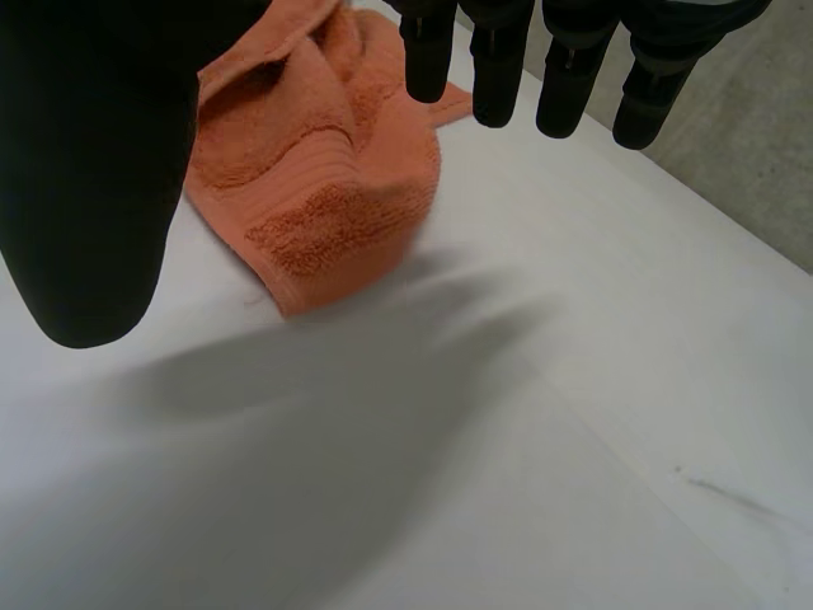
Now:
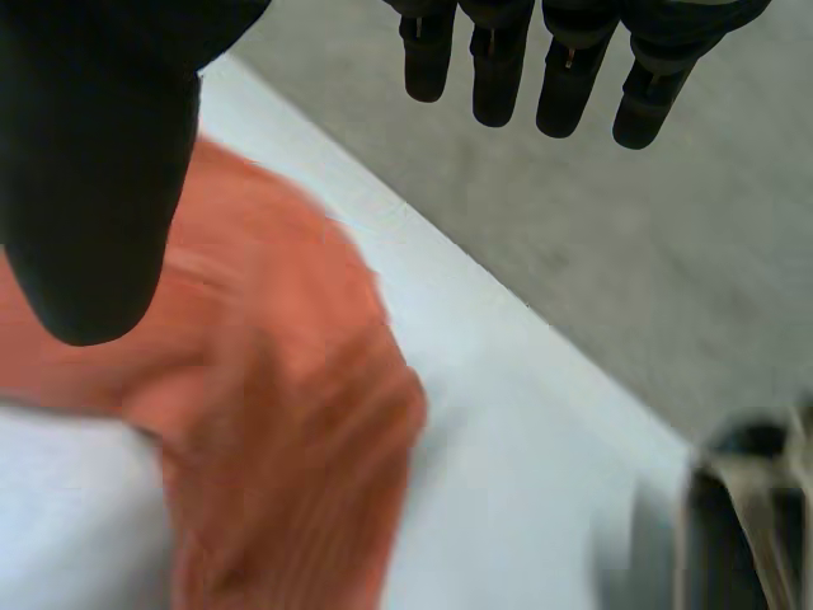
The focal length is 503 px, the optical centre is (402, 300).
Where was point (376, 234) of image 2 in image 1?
[643, 190]
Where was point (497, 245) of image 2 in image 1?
[768, 202]
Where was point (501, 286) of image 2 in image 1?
[772, 250]
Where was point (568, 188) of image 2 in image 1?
out of view
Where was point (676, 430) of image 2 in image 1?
out of view
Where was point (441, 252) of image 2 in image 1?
[703, 210]
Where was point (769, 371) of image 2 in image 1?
out of view
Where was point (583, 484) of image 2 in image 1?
out of view
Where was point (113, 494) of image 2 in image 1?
[571, 447]
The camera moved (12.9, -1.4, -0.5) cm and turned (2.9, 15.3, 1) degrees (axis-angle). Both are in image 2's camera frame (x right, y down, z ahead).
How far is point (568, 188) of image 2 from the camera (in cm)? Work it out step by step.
In image 1: out of view, so can't triangulate
Depth by eye ≈ 63.0 cm
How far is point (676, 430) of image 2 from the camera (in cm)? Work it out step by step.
In image 1: out of view, so can't triangulate
Depth by eye ≈ 62.4 cm
